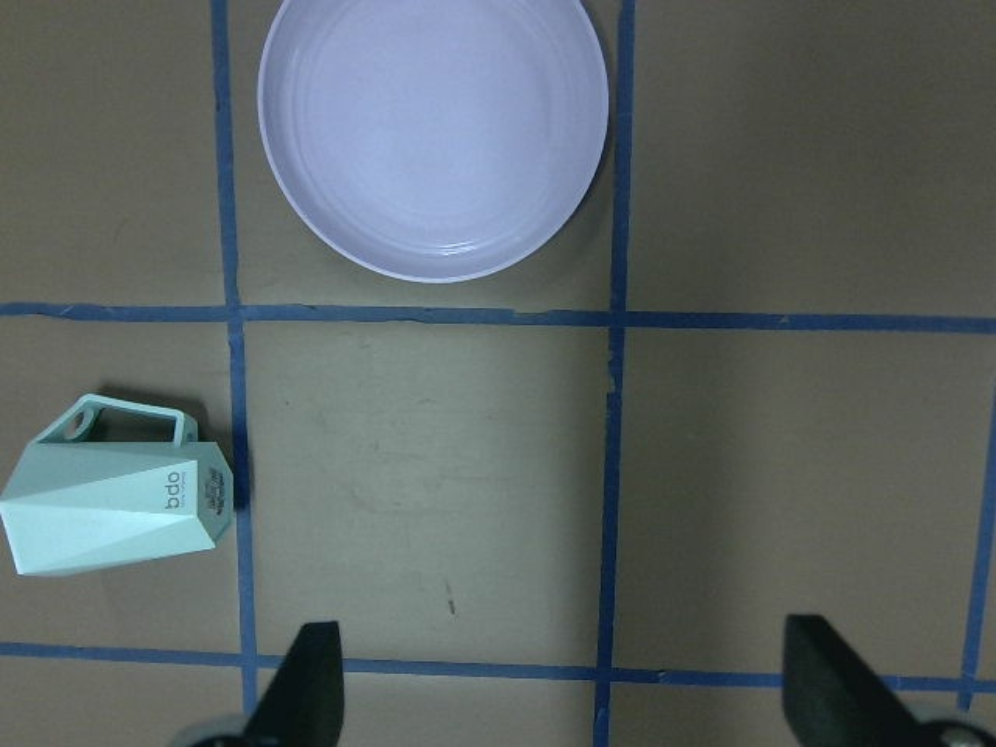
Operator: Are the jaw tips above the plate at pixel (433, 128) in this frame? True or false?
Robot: false
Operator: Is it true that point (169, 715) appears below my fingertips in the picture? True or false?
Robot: true
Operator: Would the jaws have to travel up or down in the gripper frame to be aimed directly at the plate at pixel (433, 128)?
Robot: up
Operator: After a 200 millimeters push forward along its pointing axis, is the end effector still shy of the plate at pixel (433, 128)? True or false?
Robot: true
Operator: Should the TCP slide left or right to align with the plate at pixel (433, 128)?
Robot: left
